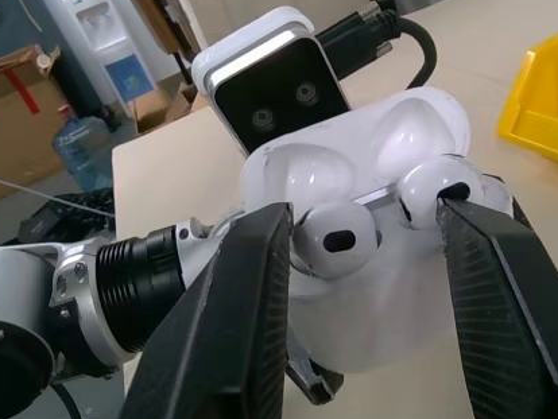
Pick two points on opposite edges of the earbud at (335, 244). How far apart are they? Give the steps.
Real size ≈ 1.7 cm
Edge pixels: (335, 202), (335, 278)
Size in the image = 278 - 202 = 76 px
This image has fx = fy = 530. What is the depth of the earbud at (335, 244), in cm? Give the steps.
Distance = focal length × real size / size in the image = 530 × 1.7 / 76 = 11.9 cm
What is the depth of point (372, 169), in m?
0.119
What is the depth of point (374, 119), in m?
0.122
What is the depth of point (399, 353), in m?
0.128
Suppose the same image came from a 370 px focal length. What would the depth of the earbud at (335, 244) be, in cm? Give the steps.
Distance = focal length × real size / size in the image = 370 × 1.7 / 76 = 8.3 cm
